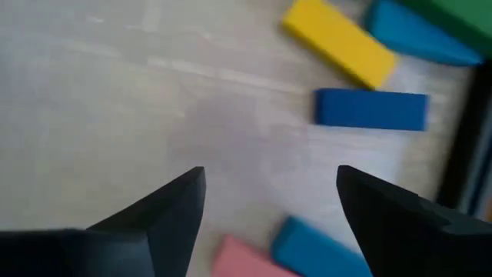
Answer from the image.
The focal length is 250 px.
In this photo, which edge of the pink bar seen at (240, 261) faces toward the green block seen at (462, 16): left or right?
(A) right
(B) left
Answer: (A) right
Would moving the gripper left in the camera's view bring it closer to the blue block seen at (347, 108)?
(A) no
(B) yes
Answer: (A) no
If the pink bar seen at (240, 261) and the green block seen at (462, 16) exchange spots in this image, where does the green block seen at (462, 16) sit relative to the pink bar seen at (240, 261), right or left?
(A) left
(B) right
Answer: (A) left
